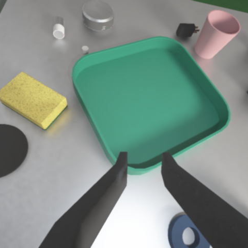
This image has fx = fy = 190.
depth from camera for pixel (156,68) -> 49.5 centimetres.
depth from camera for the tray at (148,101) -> 44.8 centimetres.
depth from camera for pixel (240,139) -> 44.7 centimetres.
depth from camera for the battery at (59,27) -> 47.1 centimetres.
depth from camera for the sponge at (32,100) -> 37.2 centimetres.
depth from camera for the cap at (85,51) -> 45.8 centimetres.
